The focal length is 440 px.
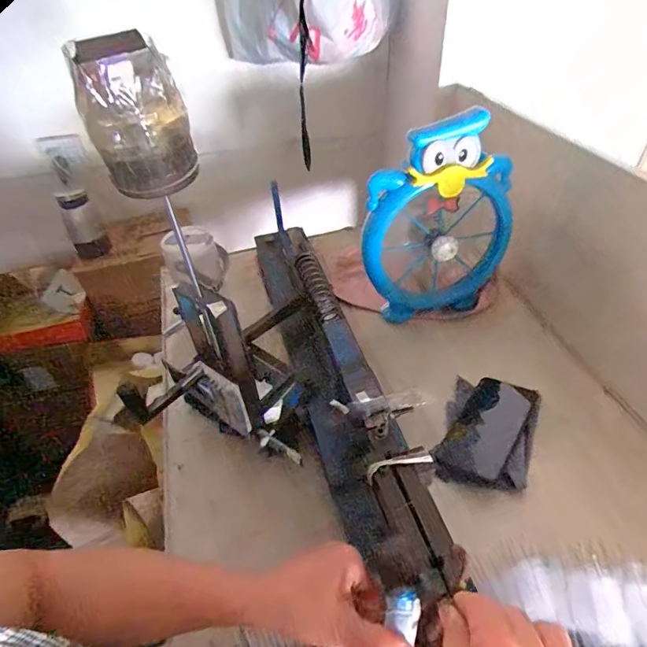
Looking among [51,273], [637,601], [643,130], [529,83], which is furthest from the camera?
[643,130]

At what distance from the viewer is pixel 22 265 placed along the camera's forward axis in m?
1.187

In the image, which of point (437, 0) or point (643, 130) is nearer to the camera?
point (437, 0)

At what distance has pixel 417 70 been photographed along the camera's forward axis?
112.3 cm

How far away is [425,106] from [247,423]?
110.5 cm

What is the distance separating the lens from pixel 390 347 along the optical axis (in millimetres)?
772

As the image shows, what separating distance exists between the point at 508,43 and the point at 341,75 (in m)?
0.365

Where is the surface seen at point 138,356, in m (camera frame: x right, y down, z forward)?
(-0.474, 0.086, 1.135)

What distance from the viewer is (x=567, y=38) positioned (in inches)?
41.37

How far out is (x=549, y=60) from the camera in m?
1.060

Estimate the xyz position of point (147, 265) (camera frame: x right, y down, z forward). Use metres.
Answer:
(-0.464, -0.153, 1.172)

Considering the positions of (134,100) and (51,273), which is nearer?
(134,100)

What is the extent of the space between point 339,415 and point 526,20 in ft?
3.064

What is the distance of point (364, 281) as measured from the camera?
0.847 meters

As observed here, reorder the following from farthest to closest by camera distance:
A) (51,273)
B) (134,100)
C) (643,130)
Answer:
1. (643,130)
2. (51,273)
3. (134,100)

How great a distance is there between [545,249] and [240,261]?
57.1cm

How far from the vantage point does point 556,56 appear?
1.065 m

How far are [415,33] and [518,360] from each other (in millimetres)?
789

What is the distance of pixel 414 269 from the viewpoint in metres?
0.718

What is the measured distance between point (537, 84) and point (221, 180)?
902 millimetres

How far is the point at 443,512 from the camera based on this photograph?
540 millimetres

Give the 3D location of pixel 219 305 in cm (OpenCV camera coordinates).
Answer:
(-9.0, -1.5, 38.2)

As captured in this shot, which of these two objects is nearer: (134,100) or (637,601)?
(134,100)
